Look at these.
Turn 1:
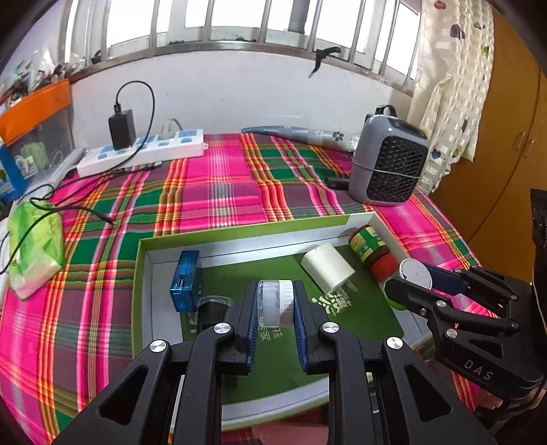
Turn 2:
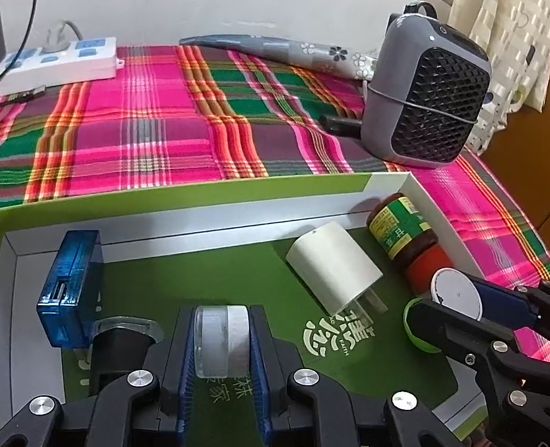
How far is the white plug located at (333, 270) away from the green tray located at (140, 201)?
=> About 93 mm
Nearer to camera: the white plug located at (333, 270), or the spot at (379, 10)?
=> The white plug located at (333, 270)
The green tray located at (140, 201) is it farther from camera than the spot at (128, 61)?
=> No
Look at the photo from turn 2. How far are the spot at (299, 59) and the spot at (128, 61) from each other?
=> About 208 mm
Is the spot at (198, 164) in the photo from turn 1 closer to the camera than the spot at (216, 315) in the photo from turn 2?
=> No
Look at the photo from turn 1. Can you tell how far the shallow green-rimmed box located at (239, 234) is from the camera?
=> About 181 mm
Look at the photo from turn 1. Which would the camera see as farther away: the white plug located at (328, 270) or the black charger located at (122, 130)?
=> The black charger
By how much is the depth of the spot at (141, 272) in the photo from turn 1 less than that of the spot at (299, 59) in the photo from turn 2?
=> 233 mm
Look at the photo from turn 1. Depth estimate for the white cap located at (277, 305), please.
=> About 106 mm
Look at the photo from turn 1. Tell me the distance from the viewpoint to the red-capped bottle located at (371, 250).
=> About 188 mm
